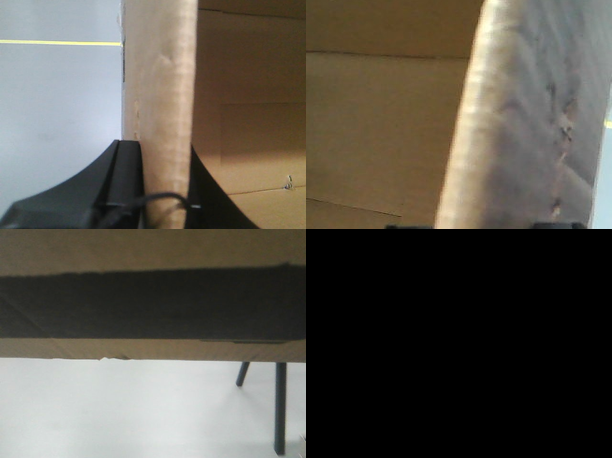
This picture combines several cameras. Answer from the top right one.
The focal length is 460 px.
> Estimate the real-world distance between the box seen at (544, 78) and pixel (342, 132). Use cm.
~30.1 cm
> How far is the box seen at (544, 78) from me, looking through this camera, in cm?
~11.1 cm
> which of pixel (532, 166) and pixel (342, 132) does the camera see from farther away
pixel (342, 132)
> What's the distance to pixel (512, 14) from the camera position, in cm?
~9.0 cm
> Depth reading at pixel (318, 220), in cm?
~37.5 cm
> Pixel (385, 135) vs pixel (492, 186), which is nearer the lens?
pixel (492, 186)
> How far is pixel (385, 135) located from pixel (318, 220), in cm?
~8.6 cm
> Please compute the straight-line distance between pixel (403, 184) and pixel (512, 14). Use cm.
~27.8 cm
